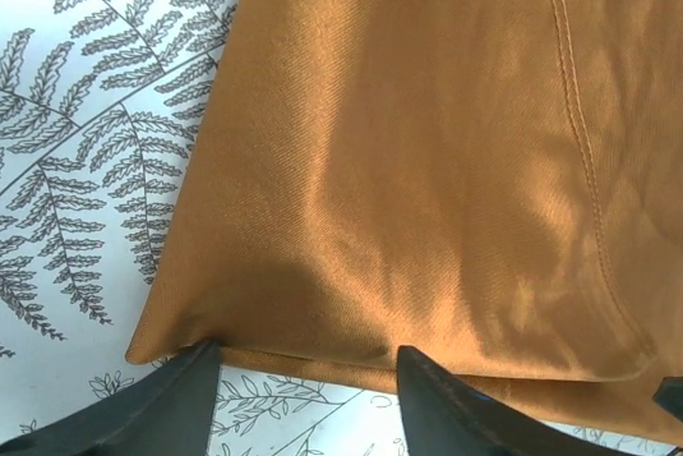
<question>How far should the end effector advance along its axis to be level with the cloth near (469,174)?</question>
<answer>2.3in</answer>
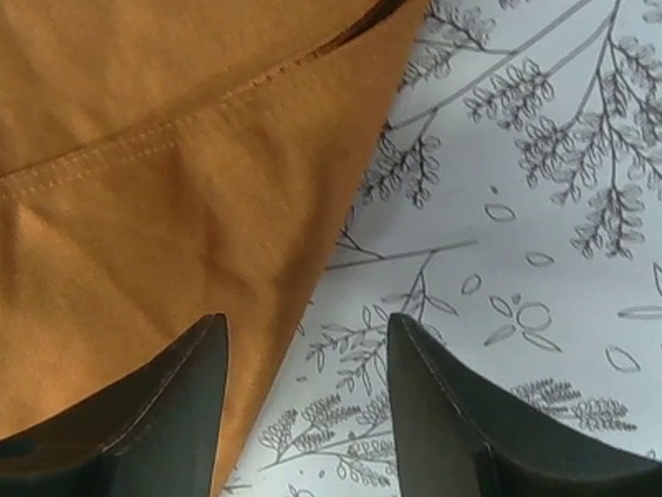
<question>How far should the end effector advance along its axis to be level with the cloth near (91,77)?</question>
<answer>2.6in</answer>
